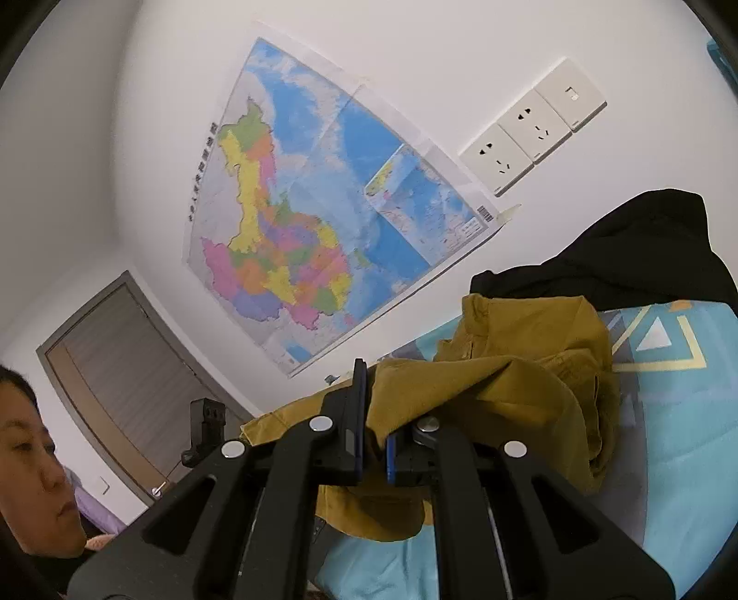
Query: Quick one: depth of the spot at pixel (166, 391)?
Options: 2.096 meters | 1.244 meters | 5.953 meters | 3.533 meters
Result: 1.244 meters
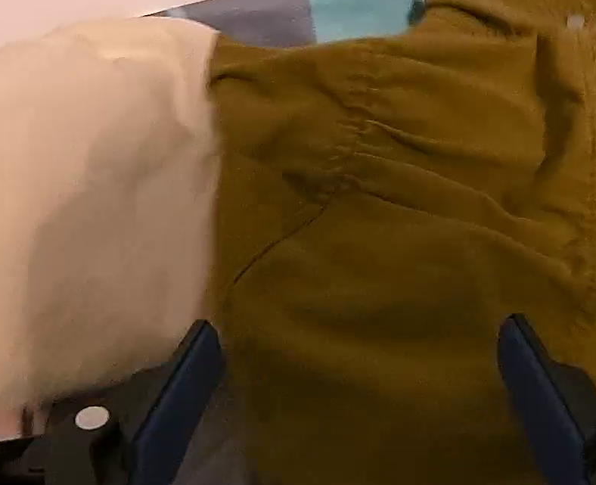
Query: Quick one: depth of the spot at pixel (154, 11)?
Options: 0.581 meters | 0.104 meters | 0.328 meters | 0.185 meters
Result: 0.328 meters
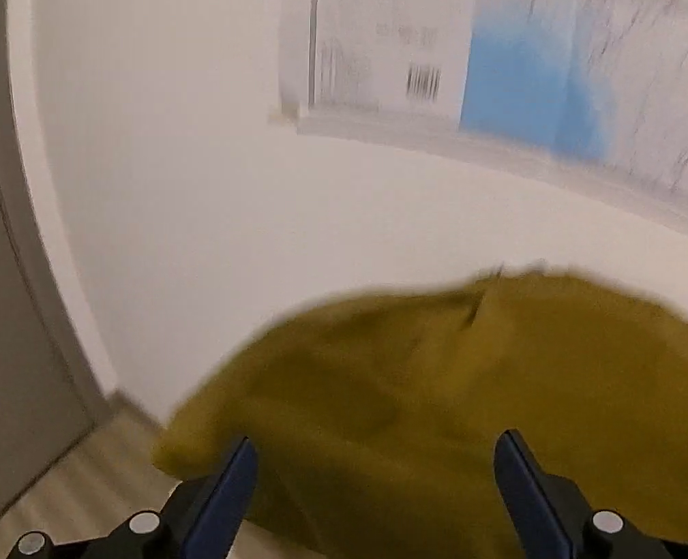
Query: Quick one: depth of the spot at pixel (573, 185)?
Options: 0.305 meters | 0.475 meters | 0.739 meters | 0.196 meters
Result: 0.305 meters
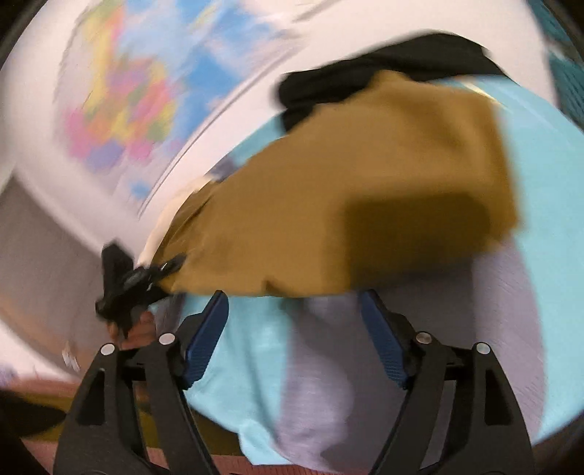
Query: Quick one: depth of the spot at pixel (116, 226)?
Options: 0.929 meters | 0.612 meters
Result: 0.929 meters
